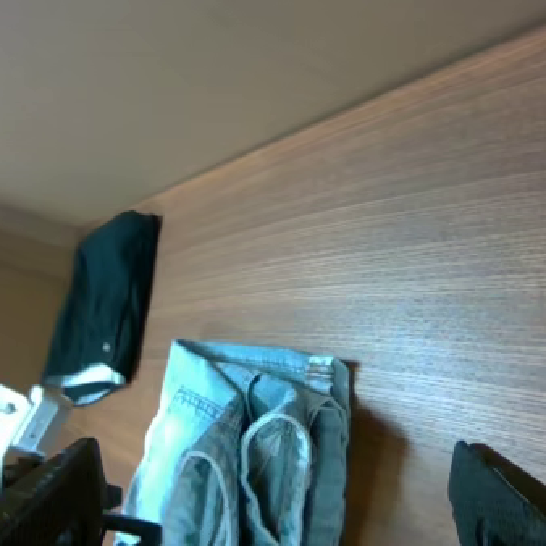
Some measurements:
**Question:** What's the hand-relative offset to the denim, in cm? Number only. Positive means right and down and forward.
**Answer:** (-3, 21, 20)

